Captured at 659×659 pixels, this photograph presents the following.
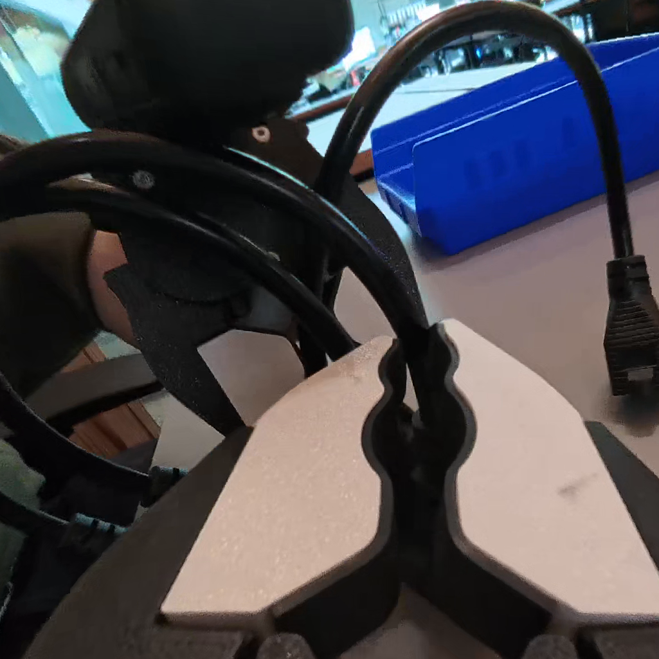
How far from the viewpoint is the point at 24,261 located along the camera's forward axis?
0.234 meters

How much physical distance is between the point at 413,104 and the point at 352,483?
1.377 meters

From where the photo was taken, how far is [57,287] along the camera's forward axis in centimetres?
24.0

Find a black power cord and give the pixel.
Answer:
(474, 22)

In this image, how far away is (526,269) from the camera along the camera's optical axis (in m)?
0.388

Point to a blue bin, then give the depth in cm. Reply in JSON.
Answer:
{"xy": [535, 149], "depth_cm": 43.1}

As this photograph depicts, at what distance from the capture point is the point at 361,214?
0.192 metres

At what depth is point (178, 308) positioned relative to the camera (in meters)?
0.173

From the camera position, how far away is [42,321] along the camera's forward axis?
0.825 feet

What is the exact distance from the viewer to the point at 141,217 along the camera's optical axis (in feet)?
0.447

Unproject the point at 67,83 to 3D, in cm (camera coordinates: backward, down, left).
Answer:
(-16.4, -6.7, 6.9)

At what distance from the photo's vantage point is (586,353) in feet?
0.884

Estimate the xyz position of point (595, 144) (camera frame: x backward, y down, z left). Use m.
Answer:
(-0.434, -0.163, -0.237)

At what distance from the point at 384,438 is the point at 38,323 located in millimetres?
205

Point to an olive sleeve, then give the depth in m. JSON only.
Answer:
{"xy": [45, 274], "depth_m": 0.237}
